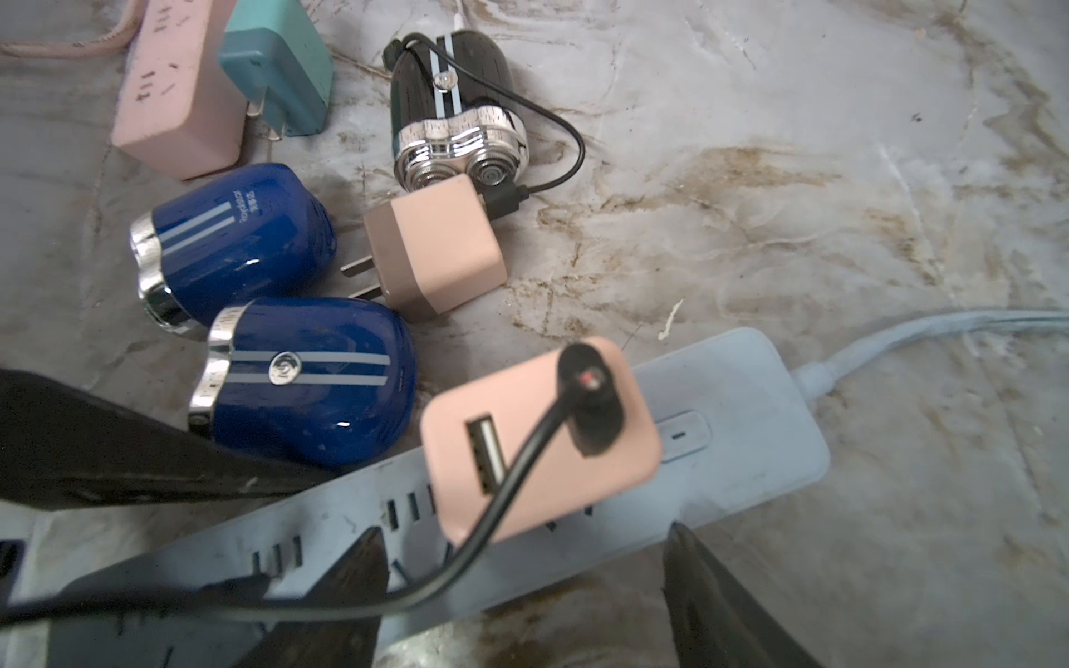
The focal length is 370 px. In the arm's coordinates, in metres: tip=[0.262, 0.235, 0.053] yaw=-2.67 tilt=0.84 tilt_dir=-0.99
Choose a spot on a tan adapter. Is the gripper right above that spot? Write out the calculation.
Tan adapter: pixel (436, 258)
Going straight down, the gripper lands at: (530, 542)
Offset right in the picture ≈ -0.034 m
Offset up in the picture ≈ 0.083 m
Picture right, in the arm's axes = (cos(yaw), sin(yaw)) = (cos(-2.67), sin(-2.67)) = (-0.891, -0.454)
Picture up, in the arm's axes = (-sin(yaw), cos(yaw)) = (0.454, -0.891)
Move = offset right × picture right + offset up × picture up = -0.034 × (-0.891, -0.454) + 0.083 × (0.454, -0.891) = (0.068, -0.059) m
New position = tip + move = (0.262, 0.235) + (0.068, -0.059) = (0.330, 0.176) m
Distance to move = √(0.068² + (-0.059)²) = 0.090 m
Lined up (within 0.02 m)? 0.090 ≥ 0.02, so no
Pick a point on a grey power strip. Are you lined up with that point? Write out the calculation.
Grey power strip: pixel (740, 432)
Going straight down, the gripper lands at: (530, 542)
Offset right in the picture ≈ 0.058 m
Offset up in the picture ≈ 0.026 m
Picture right, in the arm's axes = (cos(yaw), sin(yaw)) = (cos(-2.67), sin(-2.67)) = (-0.891, -0.454)
Picture up, in the arm's axes = (-sin(yaw), cos(yaw)) = (0.454, -0.891)
Move = offset right × picture right + offset up × picture up = 0.058 × (-0.891, -0.454) + 0.026 × (0.454, -0.891) = (-0.040, -0.049) m
New position = tip + move = (0.262, 0.235) + (-0.040, -0.049) = (0.222, 0.186) m
Distance to move = √((-0.040)² + (-0.049)²) = 0.063 m
Lined up (within 0.02 m)? 0.063 ≥ 0.02, so no
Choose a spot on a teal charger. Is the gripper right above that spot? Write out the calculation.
Teal charger: pixel (276, 61)
Going straight down, the gripper lands at: (530, 542)
Offset right in the picture ≈ -0.109 m
Offset up in the picture ≈ 0.171 m
Picture right, in the arm's axes = (cos(yaw), sin(yaw)) = (cos(-2.67), sin(-2.67)) = (-0.891, -0.454)
Picture up, in the arm's axes = (-sin(yaw), cos(yaw)) = (0.454, -0.891)
Move = offset right × picture right + offset up × picture up = -0.109 × (-0.891, -0.454) + 0.171 × (0.454, -0.891) = (0.175, -0.103) m
New position = tip + move = (0.262, 0.235) + (0.175, -0.103) = (0.437, 0.132) m
Distance to move = √(0.175² + (-0.103)²) = 0.203 m
Lined up (within 0.02 m)? 0.203 ≥ 0.02, so no
